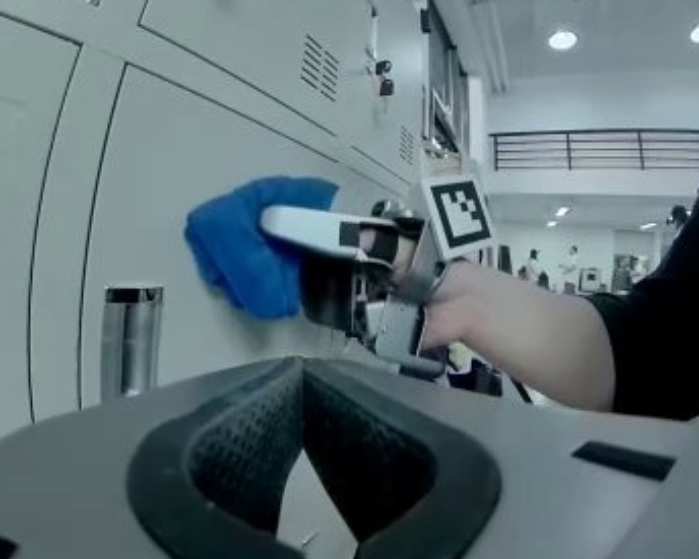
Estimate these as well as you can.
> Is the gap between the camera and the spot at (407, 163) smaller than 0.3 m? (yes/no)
no
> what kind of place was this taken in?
A large indoor room with lockers
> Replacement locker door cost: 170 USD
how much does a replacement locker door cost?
A replacement locker door costs 170 USD.
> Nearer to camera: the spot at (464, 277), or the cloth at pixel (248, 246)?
the cloth at pixel (248, 246)
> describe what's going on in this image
A person's arm with a hand-held gripper device presses a blue cloth against a pale locker door, with a dark-padded gripper in the foreground and people in the background.
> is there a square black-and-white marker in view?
Yes, there is one.
